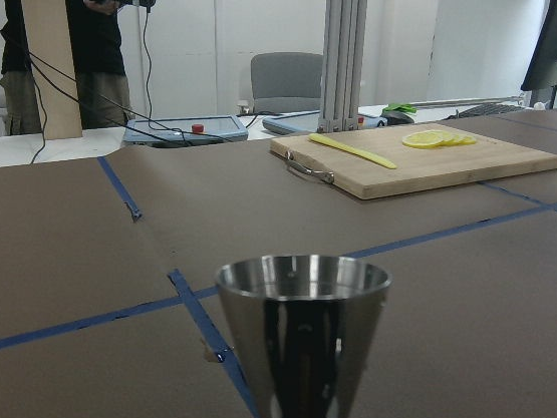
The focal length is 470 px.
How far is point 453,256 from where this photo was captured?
39.7 centimetres

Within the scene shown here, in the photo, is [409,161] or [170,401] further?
[409,161]

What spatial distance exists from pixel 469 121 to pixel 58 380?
2.931ft

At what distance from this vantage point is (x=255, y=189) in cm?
54.2

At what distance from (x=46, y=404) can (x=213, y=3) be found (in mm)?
2596

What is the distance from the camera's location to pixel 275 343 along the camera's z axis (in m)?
0.155

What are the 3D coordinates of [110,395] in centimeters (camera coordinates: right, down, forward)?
(-8.7, 9.7, 24.2)

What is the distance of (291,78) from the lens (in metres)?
2.596

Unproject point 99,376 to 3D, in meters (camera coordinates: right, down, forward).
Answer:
(-0.098, 0.092, 0.255)

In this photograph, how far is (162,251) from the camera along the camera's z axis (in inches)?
15.54

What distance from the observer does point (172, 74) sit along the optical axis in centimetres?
254.1

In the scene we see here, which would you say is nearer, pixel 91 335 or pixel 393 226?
pixel 91 335

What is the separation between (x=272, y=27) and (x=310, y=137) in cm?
226.7

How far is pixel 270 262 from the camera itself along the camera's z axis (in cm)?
21.8

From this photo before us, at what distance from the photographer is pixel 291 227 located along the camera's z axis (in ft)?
1.466

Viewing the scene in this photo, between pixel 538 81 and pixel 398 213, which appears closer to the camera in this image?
pixel 398 213

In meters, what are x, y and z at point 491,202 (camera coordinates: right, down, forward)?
(0.234, -0.007, 0.520)

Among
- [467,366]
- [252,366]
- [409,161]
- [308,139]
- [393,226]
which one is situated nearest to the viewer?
[252,366]

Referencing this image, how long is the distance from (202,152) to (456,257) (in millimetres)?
409

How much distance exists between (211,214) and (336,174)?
16.4 centimetres

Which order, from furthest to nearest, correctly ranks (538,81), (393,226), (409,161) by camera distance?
(538,81)
(409,161)
(393,226)

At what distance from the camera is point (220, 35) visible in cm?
259.5

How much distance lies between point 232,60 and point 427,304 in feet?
8.389
